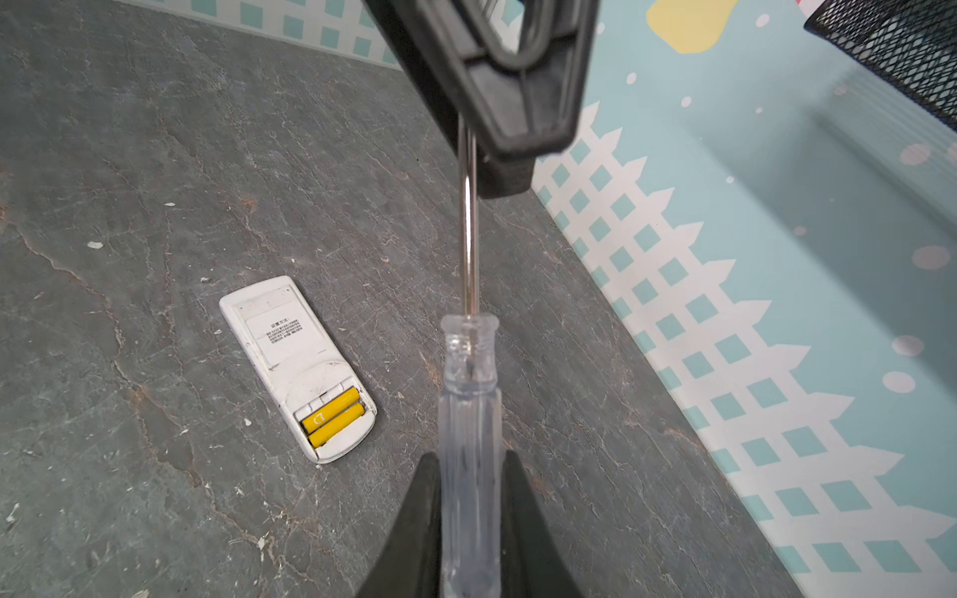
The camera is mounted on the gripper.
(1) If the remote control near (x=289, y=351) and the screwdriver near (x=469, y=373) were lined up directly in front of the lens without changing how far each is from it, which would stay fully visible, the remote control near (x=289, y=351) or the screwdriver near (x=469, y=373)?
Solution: the screwdriver
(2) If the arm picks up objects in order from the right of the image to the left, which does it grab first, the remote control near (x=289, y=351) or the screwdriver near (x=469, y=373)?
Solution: the screwdriver
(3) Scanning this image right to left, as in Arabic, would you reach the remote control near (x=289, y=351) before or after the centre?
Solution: after
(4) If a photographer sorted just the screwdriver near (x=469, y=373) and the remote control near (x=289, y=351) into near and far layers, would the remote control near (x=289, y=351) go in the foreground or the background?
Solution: the background
